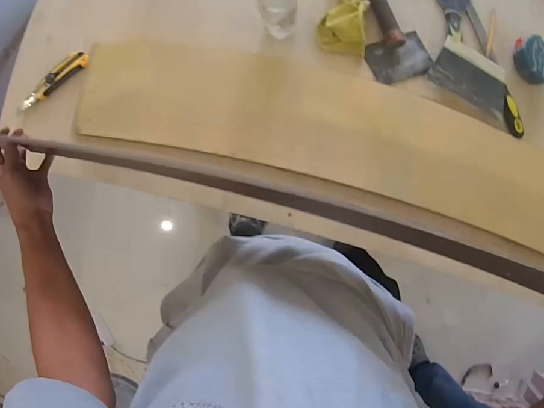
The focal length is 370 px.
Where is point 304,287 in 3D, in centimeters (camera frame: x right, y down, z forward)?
(3.4, 8.6, 37.5)

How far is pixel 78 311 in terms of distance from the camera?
1.263 ft

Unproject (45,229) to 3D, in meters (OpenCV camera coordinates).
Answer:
(-0.310, 0.024, 0.439)

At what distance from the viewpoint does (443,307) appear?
1.351m

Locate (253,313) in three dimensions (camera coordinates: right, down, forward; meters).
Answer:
(-0.014, 0.087, 0.285)

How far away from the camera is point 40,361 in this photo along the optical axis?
32.9cm

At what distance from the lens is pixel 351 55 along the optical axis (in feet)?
1.846

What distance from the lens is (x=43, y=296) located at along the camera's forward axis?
1.198 feet

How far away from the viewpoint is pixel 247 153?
55.2 cm

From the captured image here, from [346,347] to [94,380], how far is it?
27.0 centimetres

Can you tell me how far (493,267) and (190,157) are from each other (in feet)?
1.597

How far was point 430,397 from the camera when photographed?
0.988 metres

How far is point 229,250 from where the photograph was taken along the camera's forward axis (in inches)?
19.89

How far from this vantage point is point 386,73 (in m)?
0.556
